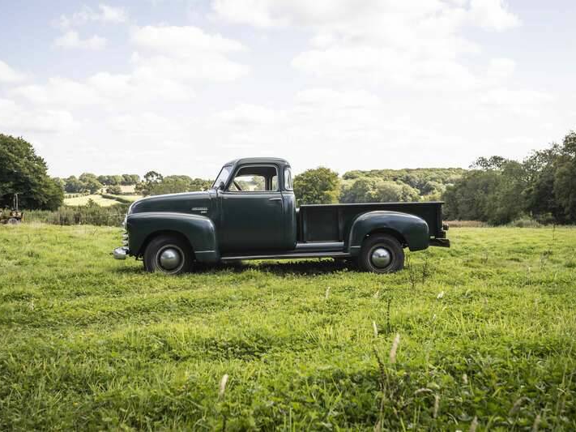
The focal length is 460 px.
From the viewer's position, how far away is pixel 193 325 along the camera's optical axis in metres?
5.40

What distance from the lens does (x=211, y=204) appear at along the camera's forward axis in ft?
31.2

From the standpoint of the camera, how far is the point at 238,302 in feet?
22.4

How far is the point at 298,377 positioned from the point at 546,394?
5.89ft

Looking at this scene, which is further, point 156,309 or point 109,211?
point 109,211

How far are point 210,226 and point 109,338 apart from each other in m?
4.44

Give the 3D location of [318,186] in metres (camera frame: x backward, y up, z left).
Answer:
(-39.77, 2.50, -2.64)

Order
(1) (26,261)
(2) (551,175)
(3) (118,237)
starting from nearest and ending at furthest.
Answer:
(1) (26,261)
(3) (118,237)
(2) (551,175)

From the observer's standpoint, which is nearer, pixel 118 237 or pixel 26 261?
pixel 26 261

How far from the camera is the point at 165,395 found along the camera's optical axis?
348cm

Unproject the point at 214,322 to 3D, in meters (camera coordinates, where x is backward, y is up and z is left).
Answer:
(-5.61, -1.30, 0.90)

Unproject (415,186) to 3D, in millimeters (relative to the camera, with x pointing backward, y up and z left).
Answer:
(-74540, 4806, -20386)

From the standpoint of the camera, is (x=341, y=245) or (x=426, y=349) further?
(x=341, y=245)

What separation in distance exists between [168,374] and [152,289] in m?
4.05

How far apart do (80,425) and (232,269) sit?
6.42 m

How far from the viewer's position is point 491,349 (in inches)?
162

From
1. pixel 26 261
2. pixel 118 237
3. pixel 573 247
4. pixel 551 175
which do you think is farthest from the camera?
pixel 551 175

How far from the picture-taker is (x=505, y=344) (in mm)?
4284

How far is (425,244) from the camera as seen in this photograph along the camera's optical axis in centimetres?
953

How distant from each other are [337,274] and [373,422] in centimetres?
599

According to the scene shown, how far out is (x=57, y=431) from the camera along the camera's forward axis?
3.16 metres

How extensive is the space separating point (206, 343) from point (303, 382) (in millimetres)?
1485

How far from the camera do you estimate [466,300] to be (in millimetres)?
6511
